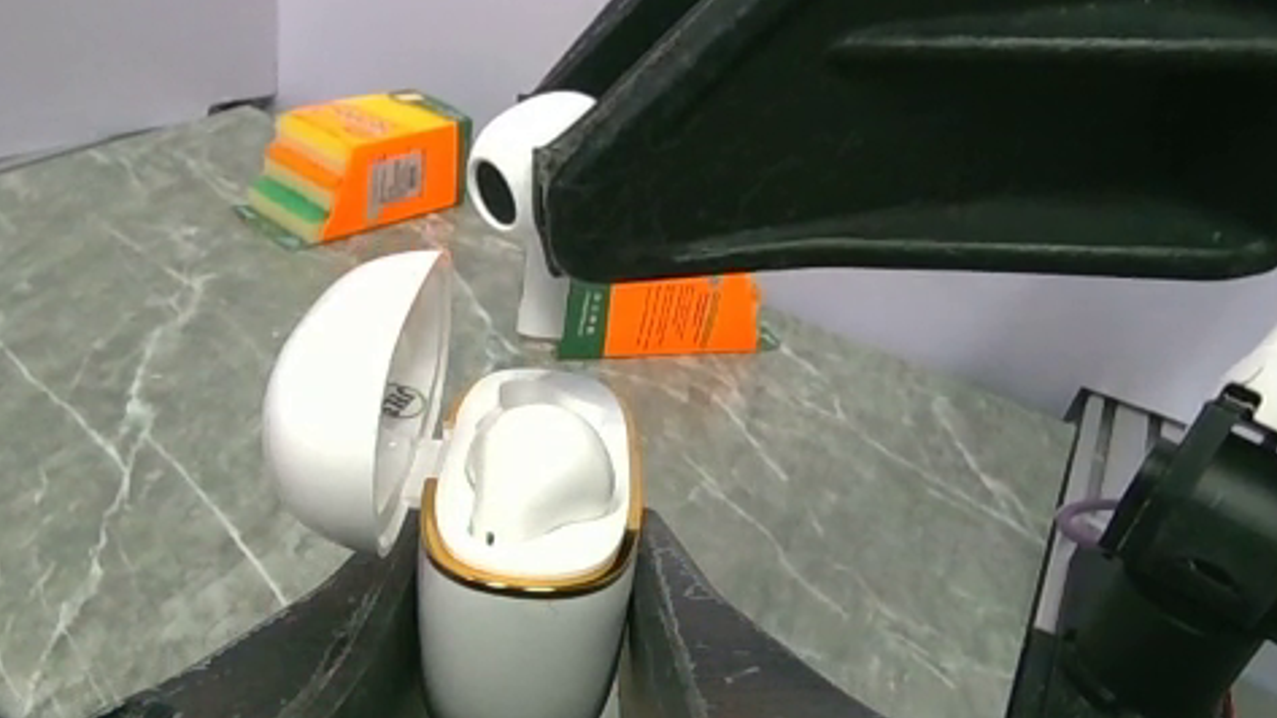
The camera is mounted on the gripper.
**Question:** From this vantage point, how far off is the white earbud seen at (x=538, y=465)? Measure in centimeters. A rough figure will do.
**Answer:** Around 11 cm.

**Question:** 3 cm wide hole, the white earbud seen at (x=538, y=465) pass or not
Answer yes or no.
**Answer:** Yes.

